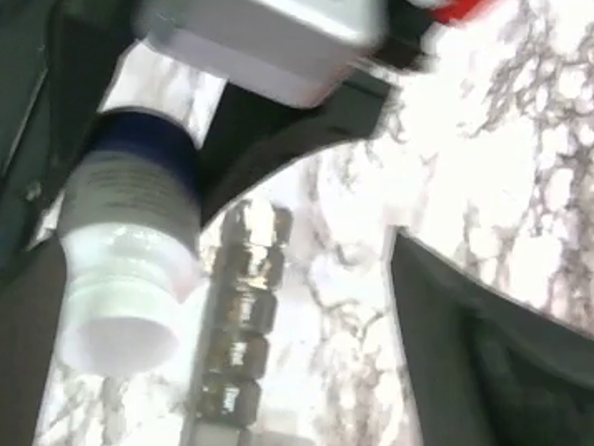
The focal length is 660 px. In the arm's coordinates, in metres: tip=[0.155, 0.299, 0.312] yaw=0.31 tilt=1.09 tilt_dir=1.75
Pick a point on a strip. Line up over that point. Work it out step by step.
Strip: at (233, 348)
Going straight down, the gripper lands at: (186, 269)
Gap right in the image ≈ 0.062 m
Gap up in the image ≈ -0.039 m
Image right, in the arm's axes = (cos(yaw), sin(yaw)) = (cos(0.31), sin(0.31)) = (0.952, 0.305)
Image up, in the arm's axes = (-sin(yaw), cos(yaw)) = (-0.305, 0.952)
Move = gap right * image right + gap up * image up = 0.062 * (0.952, 0.305) + (-0.039) * (-0.305, 0.952) = (0.071, -0.018) m
Goal = tip + move = (0.155, 0.299) + (0.071, -0.018) = (0.226, 0.281) m
Length of the move = sqrt(0.071^2 + (-0.018)^2) = 0.073 m
Lined up already (within 0.02 m)? 0.073 >= 0.02, so no
